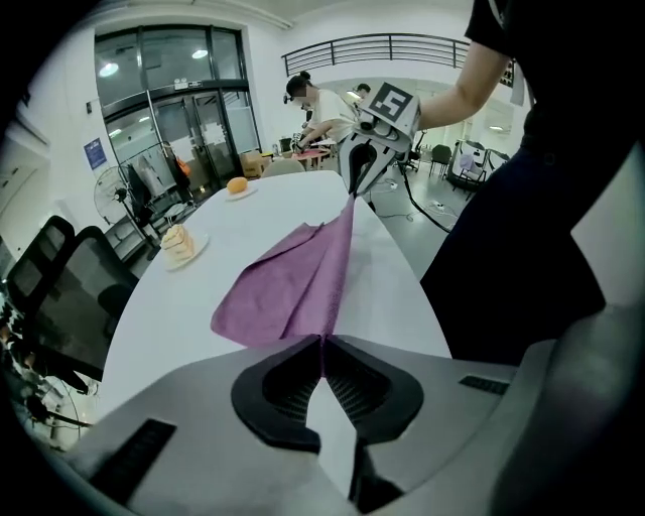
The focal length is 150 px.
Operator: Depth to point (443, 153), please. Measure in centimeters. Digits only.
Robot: 252.7
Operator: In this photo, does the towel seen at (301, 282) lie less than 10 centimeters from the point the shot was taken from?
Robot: No.
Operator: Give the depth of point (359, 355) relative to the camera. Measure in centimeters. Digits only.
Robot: 7.5
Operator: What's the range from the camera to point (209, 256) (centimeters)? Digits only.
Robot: 31.7
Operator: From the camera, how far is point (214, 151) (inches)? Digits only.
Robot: 108.8
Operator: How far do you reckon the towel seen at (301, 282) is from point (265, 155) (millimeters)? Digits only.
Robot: 4435
